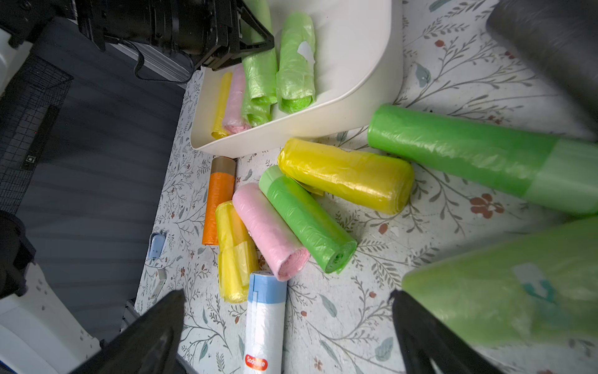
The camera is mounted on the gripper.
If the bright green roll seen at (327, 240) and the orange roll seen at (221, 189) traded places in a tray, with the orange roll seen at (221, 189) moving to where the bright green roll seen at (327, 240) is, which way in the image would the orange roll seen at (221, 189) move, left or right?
Right.
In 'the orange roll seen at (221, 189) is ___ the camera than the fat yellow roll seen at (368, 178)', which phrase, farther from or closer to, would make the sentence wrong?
Closer to.
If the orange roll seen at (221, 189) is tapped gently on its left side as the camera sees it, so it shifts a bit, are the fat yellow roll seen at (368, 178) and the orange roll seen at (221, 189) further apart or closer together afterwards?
Closer together.
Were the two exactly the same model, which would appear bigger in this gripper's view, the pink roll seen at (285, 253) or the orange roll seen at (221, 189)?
The pink roll.
